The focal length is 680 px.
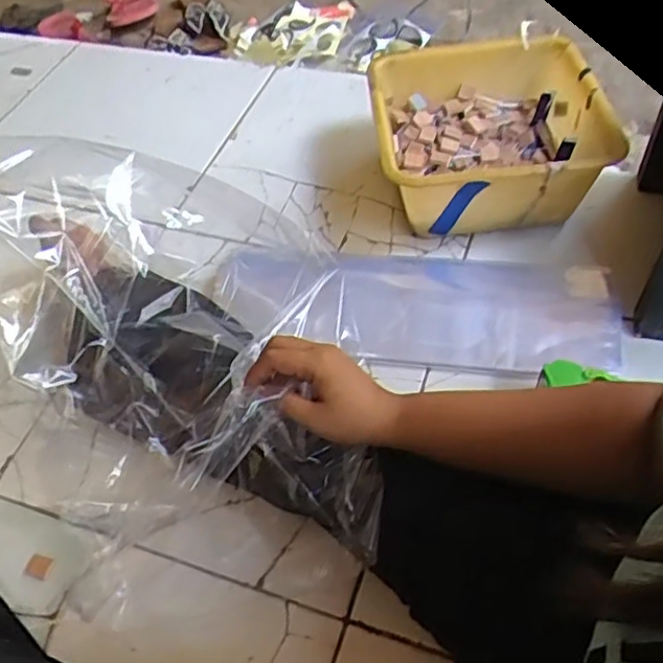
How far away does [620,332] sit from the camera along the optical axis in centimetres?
73.6

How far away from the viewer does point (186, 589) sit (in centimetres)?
63.2

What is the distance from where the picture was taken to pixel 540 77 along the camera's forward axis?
92.9 centimetres

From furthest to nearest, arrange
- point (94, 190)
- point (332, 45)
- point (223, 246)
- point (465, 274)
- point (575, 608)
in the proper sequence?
1. point (332, 45)
2. point (223, 246)
3. point (465, 274)
4. point (94, 190)
5. point (575, 608)

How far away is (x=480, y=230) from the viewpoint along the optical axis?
2.814 feet

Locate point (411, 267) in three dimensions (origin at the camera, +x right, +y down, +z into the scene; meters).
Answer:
(0.098, -0.079, 0.826)

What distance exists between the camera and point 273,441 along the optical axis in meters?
0.557

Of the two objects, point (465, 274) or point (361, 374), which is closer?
point (361, 374)

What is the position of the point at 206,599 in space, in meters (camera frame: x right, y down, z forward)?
(-0.116, 0.249, 0.628)

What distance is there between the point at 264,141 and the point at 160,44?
0.420 metres

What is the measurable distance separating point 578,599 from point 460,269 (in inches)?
21.42

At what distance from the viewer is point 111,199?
63.9 centimetres

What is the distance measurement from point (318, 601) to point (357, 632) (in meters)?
0.043

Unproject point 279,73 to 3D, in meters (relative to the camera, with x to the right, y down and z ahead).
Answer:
(-0.094, -0.469, 1.231)

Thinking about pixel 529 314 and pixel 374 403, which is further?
pixel 529 314

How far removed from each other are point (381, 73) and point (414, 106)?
81 mm

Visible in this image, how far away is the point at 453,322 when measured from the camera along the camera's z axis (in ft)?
2.537

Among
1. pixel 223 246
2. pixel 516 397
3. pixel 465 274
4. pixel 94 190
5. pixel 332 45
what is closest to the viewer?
pixel 516 397

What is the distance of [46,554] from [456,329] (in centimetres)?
48.2

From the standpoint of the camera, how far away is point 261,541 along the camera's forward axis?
651 millimetres

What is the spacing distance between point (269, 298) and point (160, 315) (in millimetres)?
153

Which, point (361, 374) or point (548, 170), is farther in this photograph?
point (548, 170)

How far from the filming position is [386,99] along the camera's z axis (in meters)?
0.915
